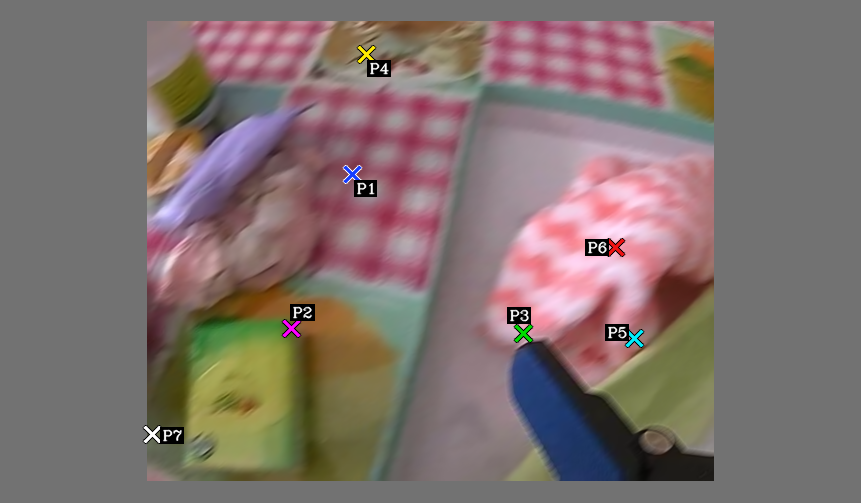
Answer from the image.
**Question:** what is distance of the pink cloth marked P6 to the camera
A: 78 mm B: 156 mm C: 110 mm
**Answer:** B

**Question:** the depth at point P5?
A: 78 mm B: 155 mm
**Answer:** B

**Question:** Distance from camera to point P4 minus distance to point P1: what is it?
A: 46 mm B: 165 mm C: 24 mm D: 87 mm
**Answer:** A

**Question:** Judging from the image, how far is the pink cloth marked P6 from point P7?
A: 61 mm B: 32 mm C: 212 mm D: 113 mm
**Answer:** C

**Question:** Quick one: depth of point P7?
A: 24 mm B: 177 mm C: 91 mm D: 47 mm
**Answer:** B

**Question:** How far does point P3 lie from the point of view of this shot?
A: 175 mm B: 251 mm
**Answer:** A

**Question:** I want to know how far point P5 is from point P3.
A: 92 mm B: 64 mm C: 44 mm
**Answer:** C

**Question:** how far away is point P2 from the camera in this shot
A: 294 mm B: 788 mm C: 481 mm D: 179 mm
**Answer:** D

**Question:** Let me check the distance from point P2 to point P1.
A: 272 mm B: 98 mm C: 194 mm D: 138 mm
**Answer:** B

